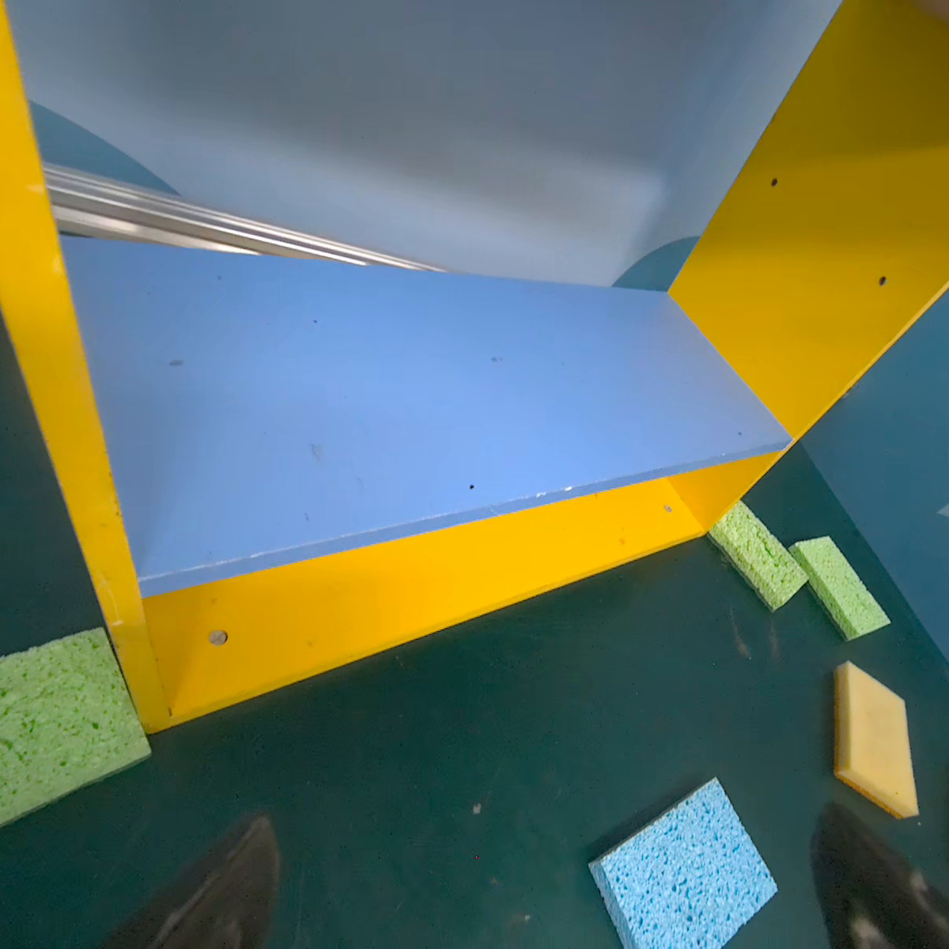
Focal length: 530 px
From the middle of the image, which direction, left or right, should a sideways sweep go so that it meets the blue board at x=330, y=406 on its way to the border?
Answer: left
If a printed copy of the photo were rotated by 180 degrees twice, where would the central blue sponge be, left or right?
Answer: right
